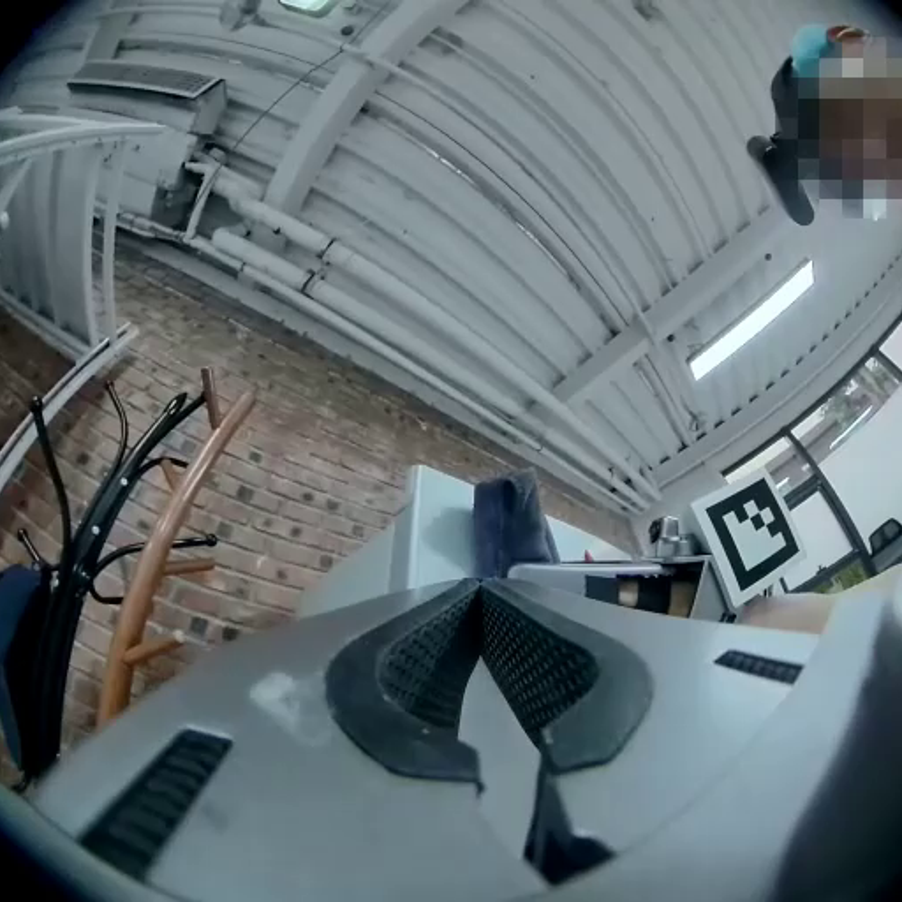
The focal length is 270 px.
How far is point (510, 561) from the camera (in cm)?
18.7
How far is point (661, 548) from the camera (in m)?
0.16
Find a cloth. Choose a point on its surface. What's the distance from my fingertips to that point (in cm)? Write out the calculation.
Where the fingertips would meet: pixel (492, 574), depth: about 11.0 cm
Cloth: pixel (511, 524), depth: about 19.2 cm
Ahead = object depth - fingertip depth = 19.2 - 11.0 = 8.2 cm
Right of the fingertips: about 2.0 cm
Down from the fingertips: about 0.0 cm
Total distance = sqrt(ahead^2 + right^2 + down^2) = sqrt(8.2^2 + 2.0^2 + 0.0^2) = 8.4 cm
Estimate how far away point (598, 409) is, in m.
2.03
